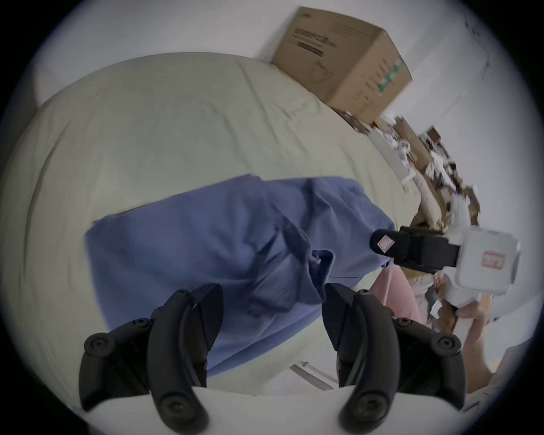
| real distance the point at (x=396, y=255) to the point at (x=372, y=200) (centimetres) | 21.1 |
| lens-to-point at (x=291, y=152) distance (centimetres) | 28.2 |
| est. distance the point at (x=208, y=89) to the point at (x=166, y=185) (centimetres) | 30.4 |
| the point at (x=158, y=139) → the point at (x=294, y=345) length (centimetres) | 33.4 |
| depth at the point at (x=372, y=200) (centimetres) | 33.7 |
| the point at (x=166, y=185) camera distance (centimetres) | 16.5 |
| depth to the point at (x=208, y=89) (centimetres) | 29.0 |
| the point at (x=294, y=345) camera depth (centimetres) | 14.9 |
